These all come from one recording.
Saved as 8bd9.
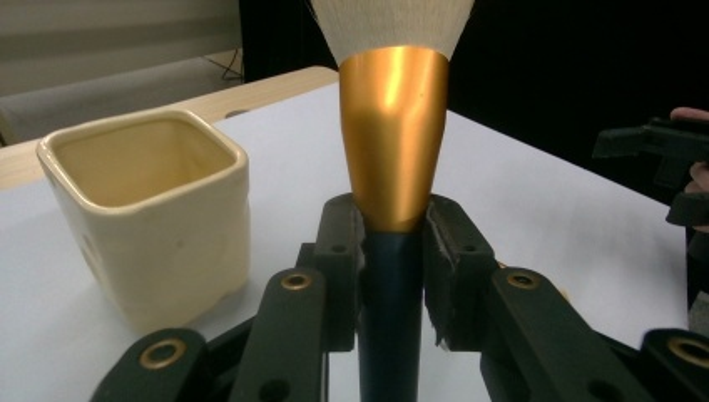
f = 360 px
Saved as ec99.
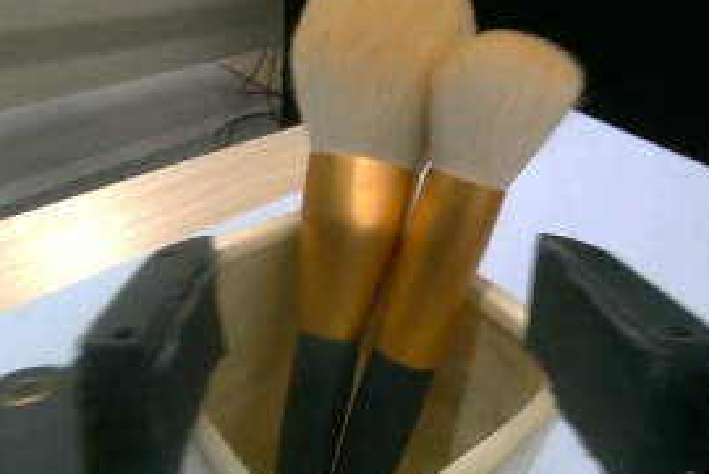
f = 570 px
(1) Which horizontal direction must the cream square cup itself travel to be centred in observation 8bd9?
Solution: right
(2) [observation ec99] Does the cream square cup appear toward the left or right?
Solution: right
